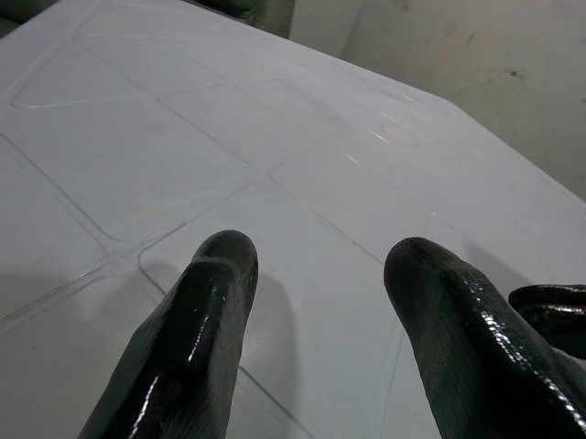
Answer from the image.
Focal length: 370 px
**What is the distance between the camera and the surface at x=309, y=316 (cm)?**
The surface at x=309, y=316 sits 15 cm from the camera.

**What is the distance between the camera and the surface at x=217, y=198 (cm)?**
The surface at x=217, y=198 sits 19 cm from the camera.

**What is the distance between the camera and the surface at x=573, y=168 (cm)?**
The surface at x=573, y=168 sits 84 cm from the camera.

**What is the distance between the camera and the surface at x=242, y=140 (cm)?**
The surface at x=242, y=140 sits 26 cm from the camera.

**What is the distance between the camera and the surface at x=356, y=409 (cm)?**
The surface at x=356, y=409 sits 12 cm from the camera.

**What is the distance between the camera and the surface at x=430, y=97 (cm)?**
The surface at x=430, y=97 sits 84 cm from the camera.

